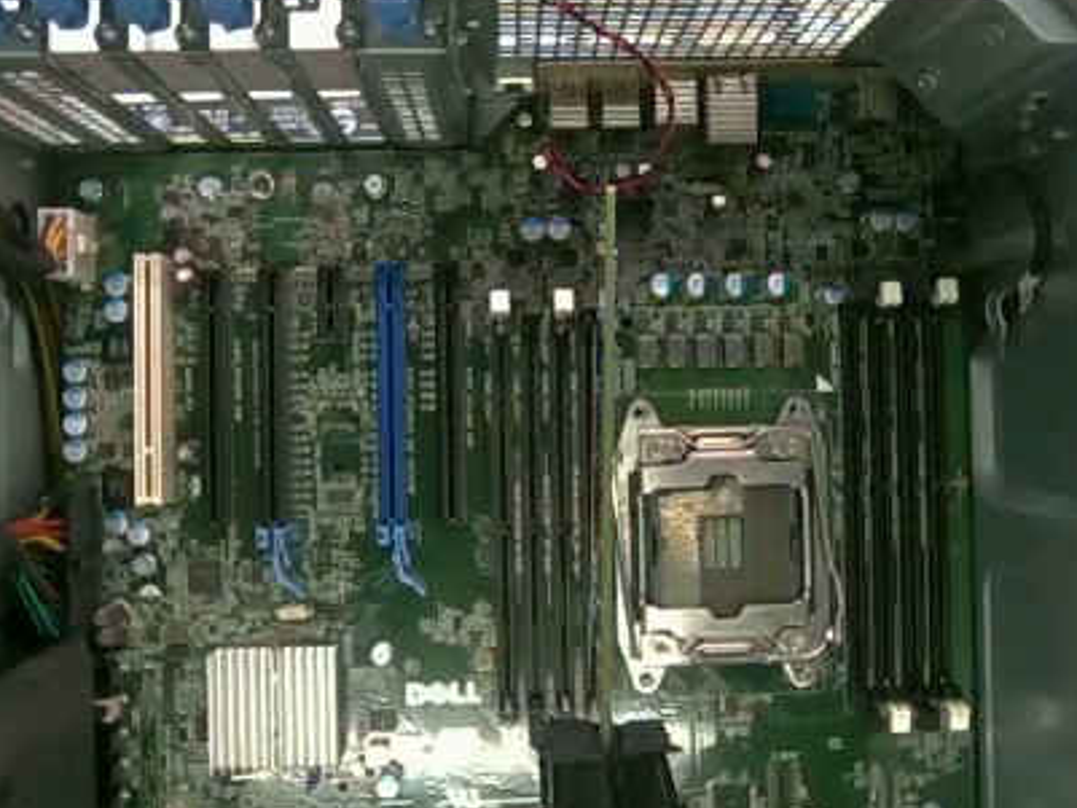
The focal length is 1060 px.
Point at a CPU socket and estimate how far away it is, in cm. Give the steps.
Pixel: (723, 506)
Edges: (723, 428), (729, 664)
Size in pixels = sqrt((729 - 723)**2 + (664 - 428)**2) = 236 px
Physical size ~ 8.3 cm
Depth = focal length * physical size / size in pixels = 1060 * 8.3 / 236 = 37.3 cm
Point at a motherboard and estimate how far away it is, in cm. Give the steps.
Pixel: (465, 446)
Edges: (106, 527), (968, 458)
Size in pixels = sqrt((968 - 106)**2 + (527 - 458)**2) = 865 px
Physical size ~ 30.5 cm
Depth = focal length * physical size / size in pixels = 1060 * 30.5 / 865 = 37.4 cm
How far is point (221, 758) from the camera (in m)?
0.36
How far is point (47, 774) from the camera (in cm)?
30.8
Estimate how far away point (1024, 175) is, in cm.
33.4
